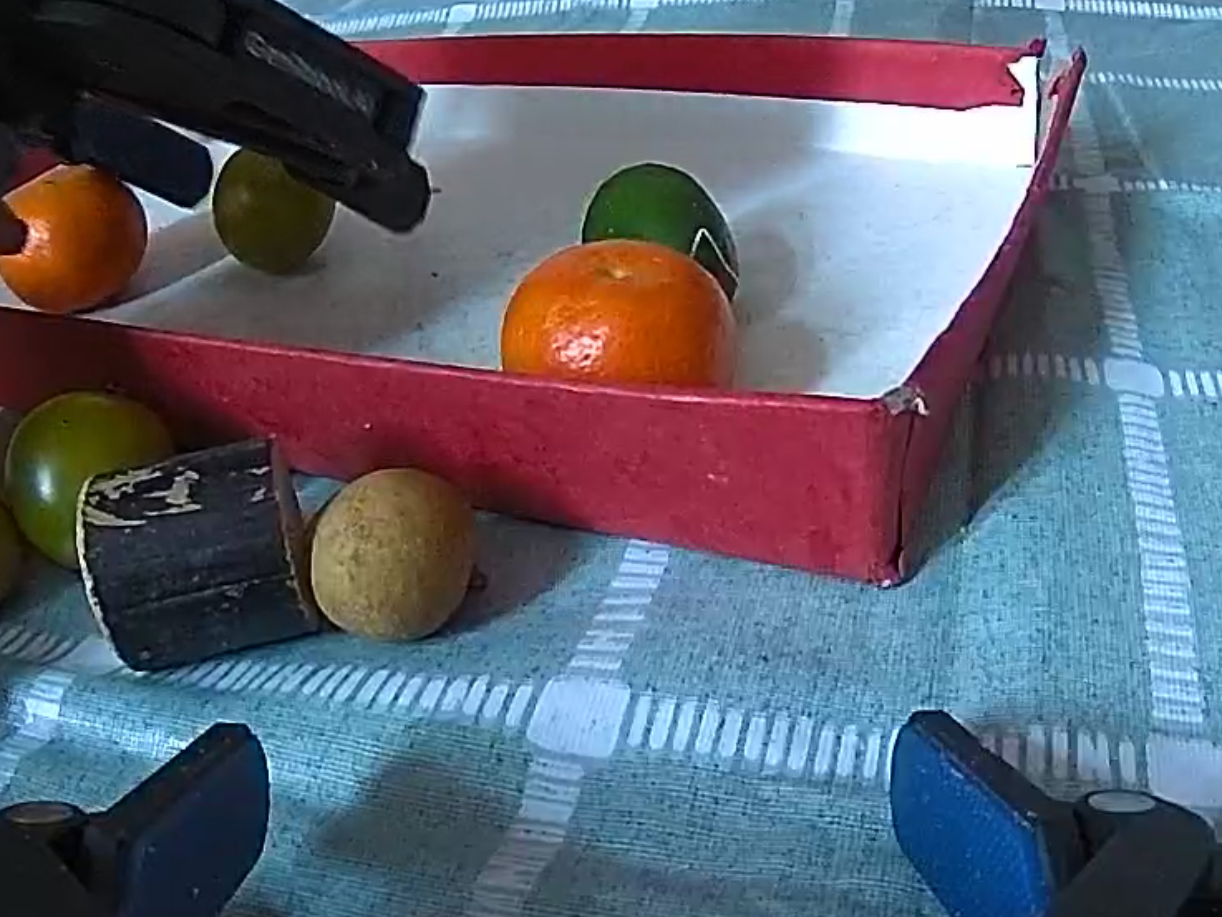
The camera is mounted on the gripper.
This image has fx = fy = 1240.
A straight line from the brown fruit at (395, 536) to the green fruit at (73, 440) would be 7 cm long.
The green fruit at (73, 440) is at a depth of 22 cm.
